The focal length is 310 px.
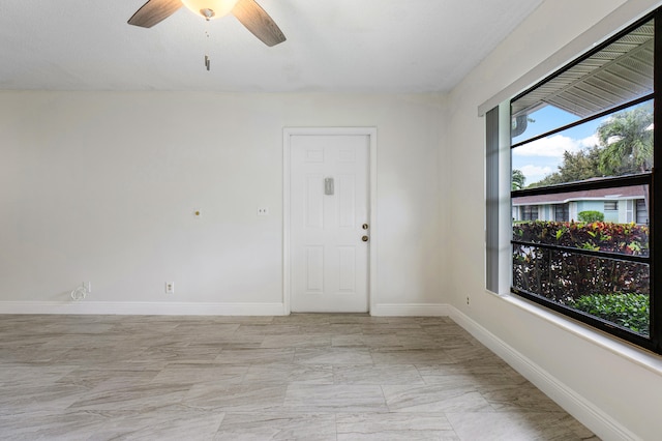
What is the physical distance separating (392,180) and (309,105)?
129 centimetres

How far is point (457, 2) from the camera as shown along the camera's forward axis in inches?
82.3

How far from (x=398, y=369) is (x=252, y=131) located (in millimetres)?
2851

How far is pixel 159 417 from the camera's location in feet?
5.87

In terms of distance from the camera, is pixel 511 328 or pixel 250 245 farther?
pixel 250 245

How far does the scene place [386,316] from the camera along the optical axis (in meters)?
3.60

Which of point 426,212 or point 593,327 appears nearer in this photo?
point 593,327

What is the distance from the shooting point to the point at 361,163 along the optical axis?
3703 mm

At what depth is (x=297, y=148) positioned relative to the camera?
3.70 meters

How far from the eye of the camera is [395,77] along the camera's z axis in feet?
10.4

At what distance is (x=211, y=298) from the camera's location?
363 centimetres

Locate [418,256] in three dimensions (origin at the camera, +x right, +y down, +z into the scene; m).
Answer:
(1.01, 0.41, 3.64)

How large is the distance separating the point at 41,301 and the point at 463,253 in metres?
4.76

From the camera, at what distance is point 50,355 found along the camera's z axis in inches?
101

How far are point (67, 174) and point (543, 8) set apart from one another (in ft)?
15.7

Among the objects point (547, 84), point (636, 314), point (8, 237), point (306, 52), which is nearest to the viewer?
point (636, 314)

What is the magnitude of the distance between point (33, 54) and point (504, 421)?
4573 mm

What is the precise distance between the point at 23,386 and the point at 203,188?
220 centimetres

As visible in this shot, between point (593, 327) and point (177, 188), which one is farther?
point (177, 188)

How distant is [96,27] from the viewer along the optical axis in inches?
93.1

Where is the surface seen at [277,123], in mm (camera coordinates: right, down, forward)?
(-615, -1116, 3617)

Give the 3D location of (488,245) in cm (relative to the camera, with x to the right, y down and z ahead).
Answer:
(139, 22, 276)

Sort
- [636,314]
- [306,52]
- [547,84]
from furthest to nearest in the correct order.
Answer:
[306,52] > [547,84] > [636,314]
